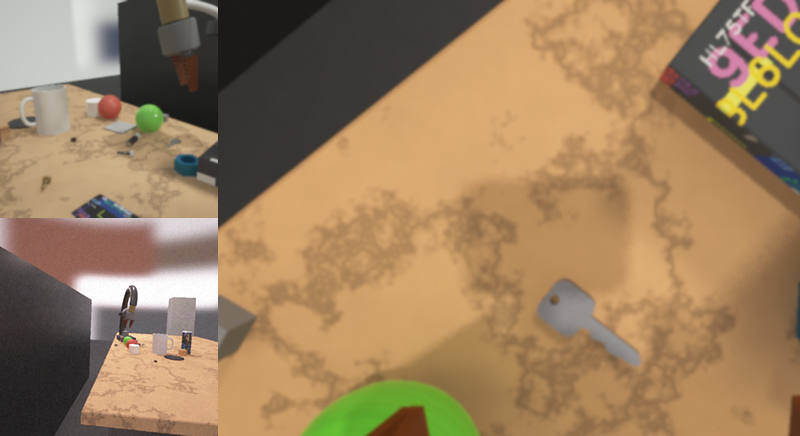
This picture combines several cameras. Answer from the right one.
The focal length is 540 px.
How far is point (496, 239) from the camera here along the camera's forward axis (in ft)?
0.724

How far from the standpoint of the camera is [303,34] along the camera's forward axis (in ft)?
2.905

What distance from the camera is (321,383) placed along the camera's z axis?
0.801 feet

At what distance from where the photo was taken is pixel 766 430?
209 mm

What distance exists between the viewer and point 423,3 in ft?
2.760

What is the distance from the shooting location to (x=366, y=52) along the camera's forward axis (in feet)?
2.852

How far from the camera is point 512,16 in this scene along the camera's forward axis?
0.207m

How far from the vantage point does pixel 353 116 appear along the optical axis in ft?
2.912

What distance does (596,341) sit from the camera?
0.218m
